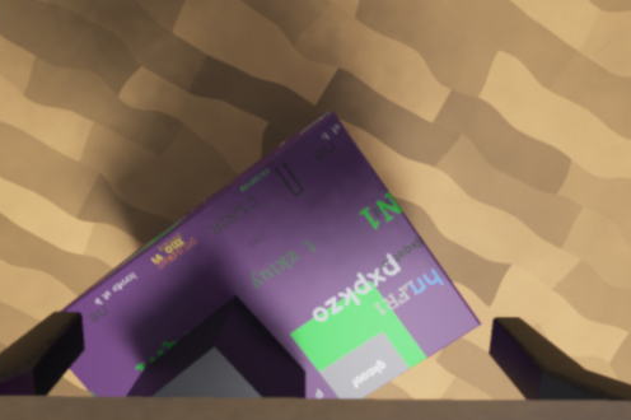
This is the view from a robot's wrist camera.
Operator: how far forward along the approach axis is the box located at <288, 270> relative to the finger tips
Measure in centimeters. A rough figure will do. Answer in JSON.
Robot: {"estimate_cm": 3}
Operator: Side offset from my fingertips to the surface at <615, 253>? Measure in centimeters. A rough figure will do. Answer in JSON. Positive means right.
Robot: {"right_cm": 15}
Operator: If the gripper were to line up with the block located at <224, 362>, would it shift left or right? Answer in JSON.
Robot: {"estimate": "left"}
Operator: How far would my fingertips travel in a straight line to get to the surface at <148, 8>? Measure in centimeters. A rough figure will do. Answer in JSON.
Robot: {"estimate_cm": 17}
